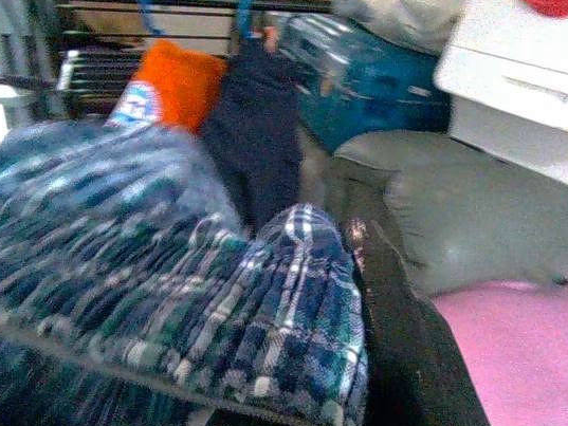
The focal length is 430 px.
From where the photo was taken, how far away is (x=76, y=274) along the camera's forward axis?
79 mm

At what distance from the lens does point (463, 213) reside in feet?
2.298

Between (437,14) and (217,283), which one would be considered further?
(437,14)

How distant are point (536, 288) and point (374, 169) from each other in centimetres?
36.1

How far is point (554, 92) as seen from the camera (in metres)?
0.721

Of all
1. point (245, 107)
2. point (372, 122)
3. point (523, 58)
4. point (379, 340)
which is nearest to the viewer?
point (379, 340)

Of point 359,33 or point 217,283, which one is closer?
point 217,283

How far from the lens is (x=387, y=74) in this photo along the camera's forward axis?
3.039 feet

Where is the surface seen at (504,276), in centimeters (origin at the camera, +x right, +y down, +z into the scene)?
(38.0, 10.9, 72.2)

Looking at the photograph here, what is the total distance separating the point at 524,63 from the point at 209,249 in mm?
846

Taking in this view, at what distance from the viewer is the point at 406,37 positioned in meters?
0.978

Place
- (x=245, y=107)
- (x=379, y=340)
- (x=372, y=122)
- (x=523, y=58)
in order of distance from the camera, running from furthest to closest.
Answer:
(x=372, y=122)
(x=523, y=58)
(x=245, y=107)
(x=379, y=340)

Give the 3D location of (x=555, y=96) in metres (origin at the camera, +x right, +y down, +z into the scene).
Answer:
(0.465, -0.199, 0.720)

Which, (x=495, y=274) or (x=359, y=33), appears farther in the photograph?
(x=359, y=33)

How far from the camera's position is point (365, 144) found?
0.905 m

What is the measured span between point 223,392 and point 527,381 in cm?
63.9

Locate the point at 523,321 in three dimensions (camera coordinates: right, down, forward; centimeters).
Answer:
(37.0, 16.8, 64.4)

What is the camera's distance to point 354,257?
75 mm

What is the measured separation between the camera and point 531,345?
24.07 inches

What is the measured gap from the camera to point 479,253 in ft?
2.275

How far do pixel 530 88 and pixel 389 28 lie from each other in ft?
1.246

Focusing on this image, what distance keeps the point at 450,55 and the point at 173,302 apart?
2.919 feet
